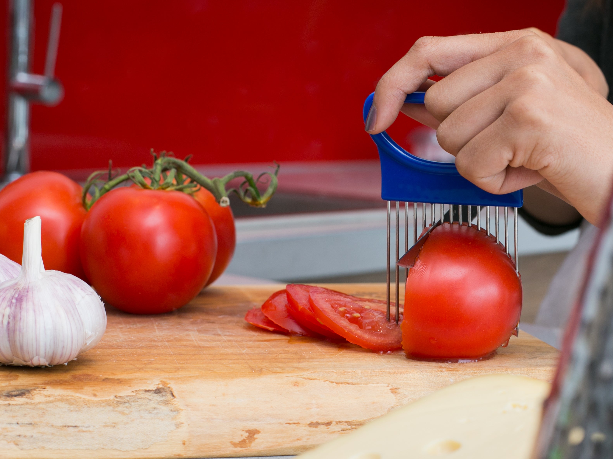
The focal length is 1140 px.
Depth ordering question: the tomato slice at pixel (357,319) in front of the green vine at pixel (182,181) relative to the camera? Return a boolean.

True

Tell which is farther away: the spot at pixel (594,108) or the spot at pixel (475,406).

The spot at pixel (594,108).

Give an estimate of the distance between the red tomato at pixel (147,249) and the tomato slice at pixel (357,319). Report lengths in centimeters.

roughly 12.4 centimetres

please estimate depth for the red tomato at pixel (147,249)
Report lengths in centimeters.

Close to 62.5 centimetres.

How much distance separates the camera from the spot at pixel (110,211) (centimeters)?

Depth: 63.2 centimetres.

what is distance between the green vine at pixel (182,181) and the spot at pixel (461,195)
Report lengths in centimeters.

Looks like 18.9 centimetres.

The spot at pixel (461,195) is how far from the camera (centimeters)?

It's roughly 58.2 centimetres from the lens.

